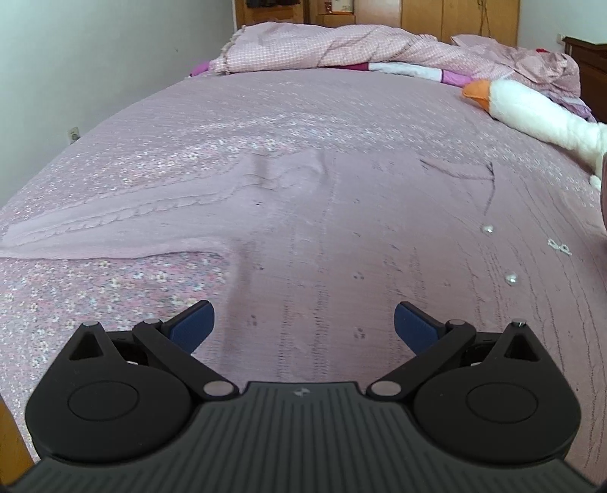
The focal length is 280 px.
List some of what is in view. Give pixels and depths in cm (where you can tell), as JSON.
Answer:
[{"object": "pink floral cover", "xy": [265, 113], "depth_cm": 47.1}, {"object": "pink cable-knit cardigan", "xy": [341, 242]}, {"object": "bunched pink quilt", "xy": [361, 49], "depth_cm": 83.8}]

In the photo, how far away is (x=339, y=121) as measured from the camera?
43.9 cm

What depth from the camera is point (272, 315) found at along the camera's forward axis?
0.600 ft

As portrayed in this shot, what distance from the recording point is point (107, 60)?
1.21 meters

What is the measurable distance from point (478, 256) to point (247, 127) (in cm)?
37.4

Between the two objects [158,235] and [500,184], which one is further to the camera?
[500,184]

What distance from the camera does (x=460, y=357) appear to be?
74 millimetres

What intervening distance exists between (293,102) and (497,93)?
47.3cm

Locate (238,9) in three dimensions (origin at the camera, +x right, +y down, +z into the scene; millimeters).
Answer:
(-764, -2623, 2404)

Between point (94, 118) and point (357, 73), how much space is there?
61.38 inches

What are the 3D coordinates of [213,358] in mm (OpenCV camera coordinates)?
(-56, 74, 158)

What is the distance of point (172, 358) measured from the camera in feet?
0.23

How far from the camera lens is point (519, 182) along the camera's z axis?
0.31 m

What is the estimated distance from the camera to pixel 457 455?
0.117ft

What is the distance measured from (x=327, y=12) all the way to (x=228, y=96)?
8.101ft

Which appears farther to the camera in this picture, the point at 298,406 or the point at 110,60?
the point at 110,60

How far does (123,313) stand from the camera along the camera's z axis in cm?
18.4

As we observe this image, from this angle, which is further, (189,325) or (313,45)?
(313,45)
